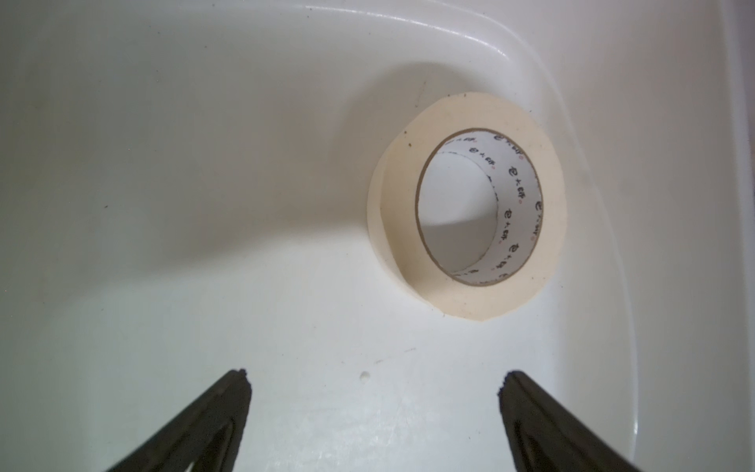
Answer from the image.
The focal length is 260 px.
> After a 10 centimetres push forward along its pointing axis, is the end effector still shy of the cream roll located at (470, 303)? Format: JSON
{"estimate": false}
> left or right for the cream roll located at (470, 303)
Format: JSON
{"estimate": "right"}
